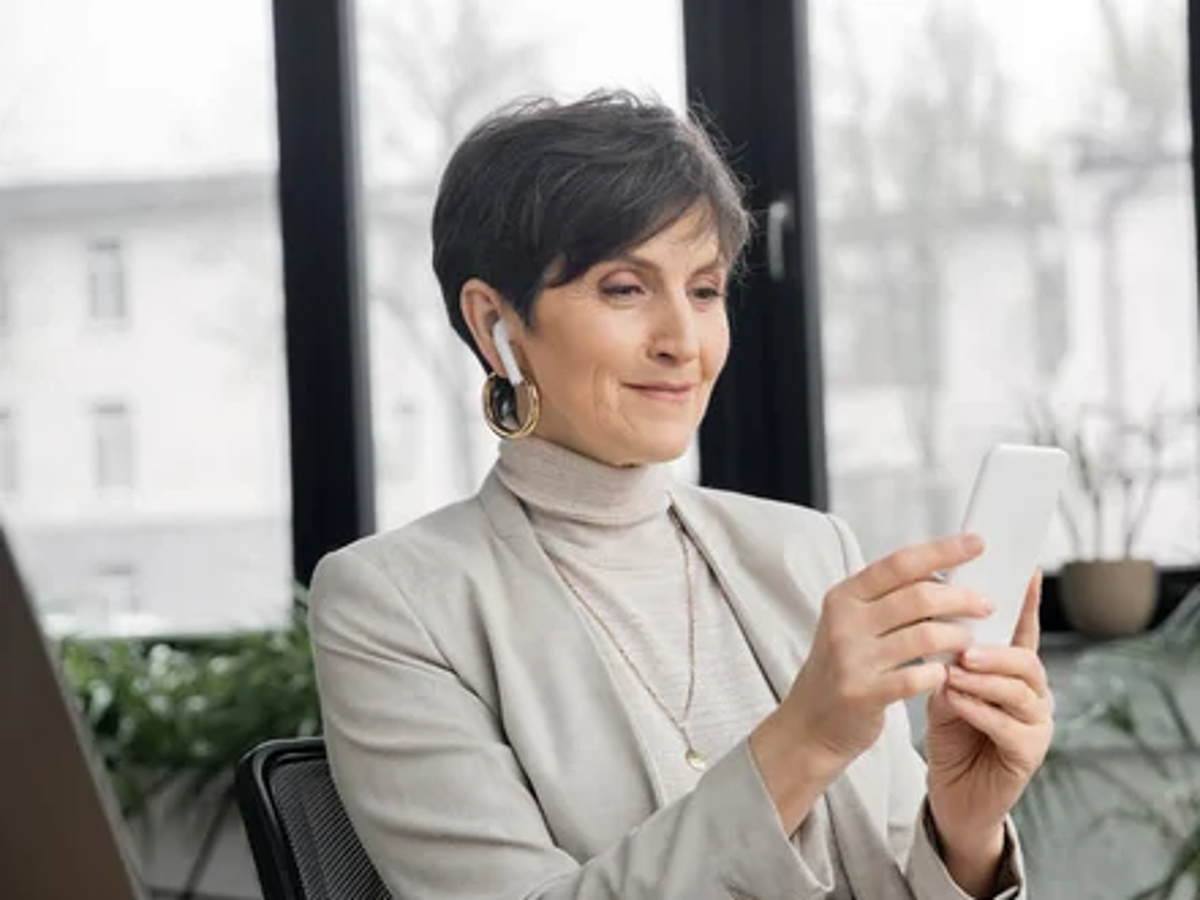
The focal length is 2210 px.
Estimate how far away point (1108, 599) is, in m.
3.541
